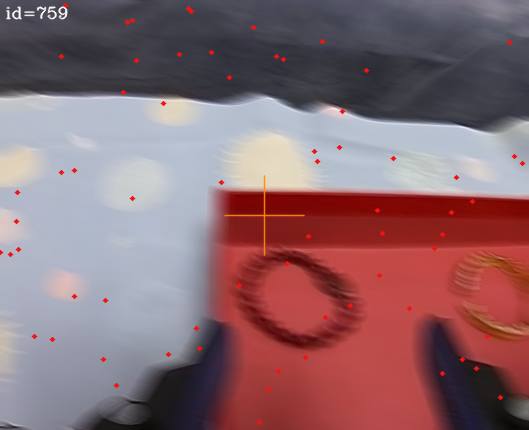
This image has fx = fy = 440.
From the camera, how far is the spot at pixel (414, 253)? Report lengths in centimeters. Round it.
27 cm

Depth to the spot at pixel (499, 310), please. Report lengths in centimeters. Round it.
24 cm

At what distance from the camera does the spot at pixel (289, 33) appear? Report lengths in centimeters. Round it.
69 cm

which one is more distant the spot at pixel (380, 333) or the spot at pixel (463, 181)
the spot at pixel (463, 181)

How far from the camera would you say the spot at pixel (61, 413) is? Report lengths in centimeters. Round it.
19 cm

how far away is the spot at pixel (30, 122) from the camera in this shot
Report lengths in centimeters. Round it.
32 cm

